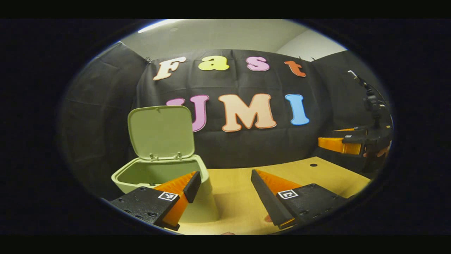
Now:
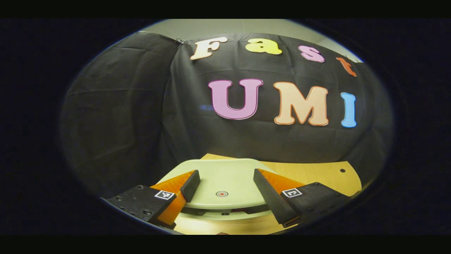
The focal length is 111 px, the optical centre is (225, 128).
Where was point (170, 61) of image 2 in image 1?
[137, 81]
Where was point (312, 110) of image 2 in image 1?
[256, 115]
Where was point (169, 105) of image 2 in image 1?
hidden
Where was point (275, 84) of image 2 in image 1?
[219, 98]
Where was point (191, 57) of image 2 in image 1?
[154, 78]
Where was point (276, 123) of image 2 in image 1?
[224, 131]
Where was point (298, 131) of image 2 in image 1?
[248, 135]
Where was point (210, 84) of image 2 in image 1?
[167, 103]
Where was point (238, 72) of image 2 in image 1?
[190, 90]
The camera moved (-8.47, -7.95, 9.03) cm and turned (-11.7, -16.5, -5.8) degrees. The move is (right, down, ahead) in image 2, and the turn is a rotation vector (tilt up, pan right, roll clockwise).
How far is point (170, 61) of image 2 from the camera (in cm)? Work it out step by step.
Match in image 1: (137, 81)
Lens distortion: too large to triangulate
Depth by eye ≈ 64.9 cm
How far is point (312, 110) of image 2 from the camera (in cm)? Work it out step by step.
Match in image 1: (256, 115)
Lens distortion: too large to triangulate
Depth by eye ≈ 47.7 cm
